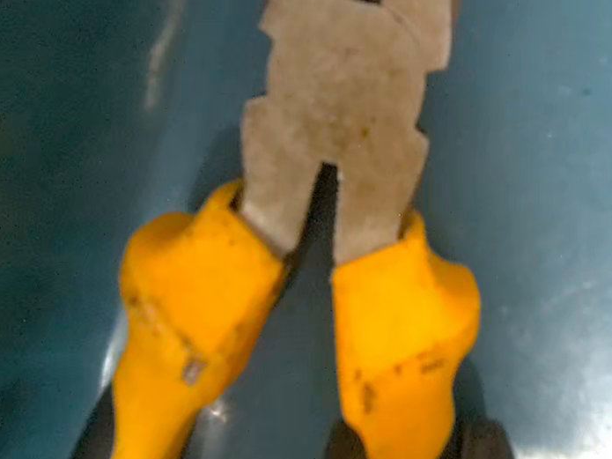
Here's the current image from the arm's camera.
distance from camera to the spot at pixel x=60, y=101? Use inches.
Approximately 3.3 inches

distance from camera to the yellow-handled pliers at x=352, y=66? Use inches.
Approximately 3.1 inches

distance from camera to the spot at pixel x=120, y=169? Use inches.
Approximately 3.8 inches

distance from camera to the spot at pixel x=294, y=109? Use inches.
Approximately 3.2 inches

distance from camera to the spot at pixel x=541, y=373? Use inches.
Approximately 3.8 inches

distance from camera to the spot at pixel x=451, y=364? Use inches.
Approximately 3.1 inches

